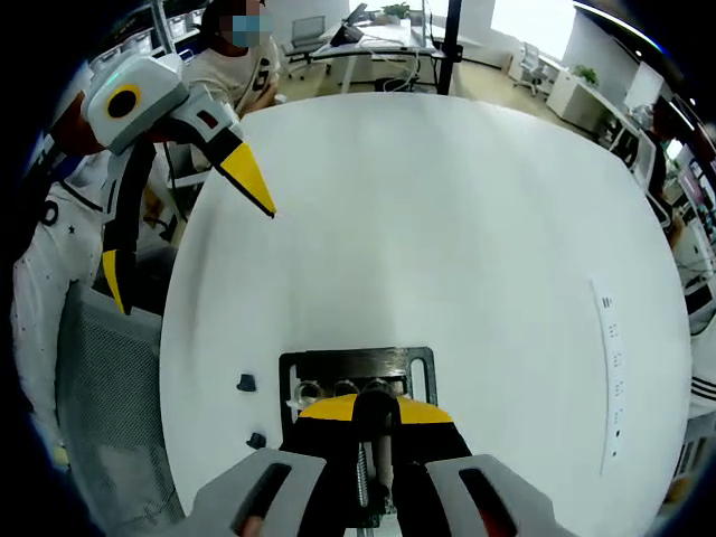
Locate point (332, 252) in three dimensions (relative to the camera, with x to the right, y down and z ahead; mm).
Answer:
(-38, -32, 243)

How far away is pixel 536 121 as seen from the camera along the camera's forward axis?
14.74 inches

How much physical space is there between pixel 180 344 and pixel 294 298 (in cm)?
16.1

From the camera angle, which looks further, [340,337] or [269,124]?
[269,124]

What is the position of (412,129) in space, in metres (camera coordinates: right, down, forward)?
(0.070, -0.254, 0.326)

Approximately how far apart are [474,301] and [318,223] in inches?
7.40

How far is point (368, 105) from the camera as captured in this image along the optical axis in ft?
1.189

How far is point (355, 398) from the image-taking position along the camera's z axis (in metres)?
0.103

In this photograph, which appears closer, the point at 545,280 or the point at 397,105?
the point at 545,280

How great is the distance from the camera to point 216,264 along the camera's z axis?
24.2 centimetres

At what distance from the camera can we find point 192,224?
26.9 cm

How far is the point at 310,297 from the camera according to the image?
226 mm

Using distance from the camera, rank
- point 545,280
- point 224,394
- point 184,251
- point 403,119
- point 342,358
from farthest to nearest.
point 403,119
point 184,251
point 545,280
point 224,394
point 342,358

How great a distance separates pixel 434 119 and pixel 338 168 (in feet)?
0.718

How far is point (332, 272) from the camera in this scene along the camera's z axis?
0.769 ft

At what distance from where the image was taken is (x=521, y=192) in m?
0.275

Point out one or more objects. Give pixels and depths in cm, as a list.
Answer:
- small dark stopper [376, 405]: 11.5 cm

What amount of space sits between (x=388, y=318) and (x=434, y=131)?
0.318 meters
